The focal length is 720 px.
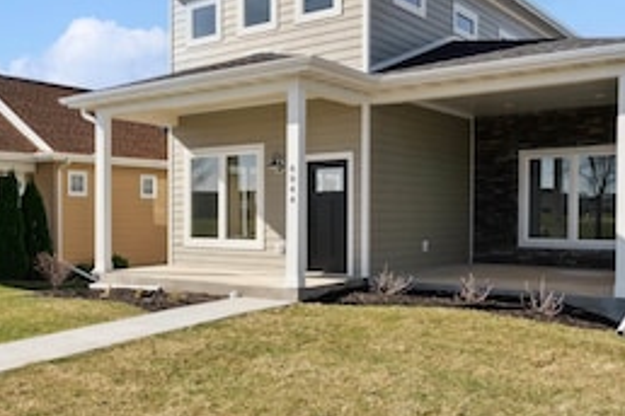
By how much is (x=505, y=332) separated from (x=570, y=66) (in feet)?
12.8

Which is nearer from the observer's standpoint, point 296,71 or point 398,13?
point 296,71

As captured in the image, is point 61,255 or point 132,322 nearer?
point 132,322

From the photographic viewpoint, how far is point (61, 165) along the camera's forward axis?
18.0m

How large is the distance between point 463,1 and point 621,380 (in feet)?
34.3

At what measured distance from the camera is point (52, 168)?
18.0 m

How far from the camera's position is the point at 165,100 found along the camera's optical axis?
12.1 metres

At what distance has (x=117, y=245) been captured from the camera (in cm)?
1814

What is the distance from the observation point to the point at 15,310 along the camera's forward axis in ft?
32.9

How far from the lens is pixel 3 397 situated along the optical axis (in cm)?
576

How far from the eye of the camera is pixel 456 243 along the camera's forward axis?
15247 millimetres

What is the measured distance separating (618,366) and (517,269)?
6.45 metres

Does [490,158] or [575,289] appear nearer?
[575,289]

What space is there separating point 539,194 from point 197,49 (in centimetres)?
723

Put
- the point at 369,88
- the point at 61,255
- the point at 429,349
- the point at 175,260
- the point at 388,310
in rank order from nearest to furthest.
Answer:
1. the point at 429,349
2. the point at 388,310
3. the point at 369,88
4. the point at 175,260
5. the point at 61,255

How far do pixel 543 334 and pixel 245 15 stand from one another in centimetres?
797

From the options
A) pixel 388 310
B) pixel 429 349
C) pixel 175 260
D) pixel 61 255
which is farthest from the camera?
pixel 61 255

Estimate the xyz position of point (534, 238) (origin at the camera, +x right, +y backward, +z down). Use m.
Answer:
(4.10, -15.27, 0.60)

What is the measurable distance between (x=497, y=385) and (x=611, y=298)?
423 centimetres

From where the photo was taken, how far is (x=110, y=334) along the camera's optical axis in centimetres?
832

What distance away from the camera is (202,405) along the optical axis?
581cm

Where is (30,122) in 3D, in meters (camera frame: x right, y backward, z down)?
(-7.86, -18.90, -2.44)

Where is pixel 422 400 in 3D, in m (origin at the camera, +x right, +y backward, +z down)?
(0.83, -6.14, 1.56)
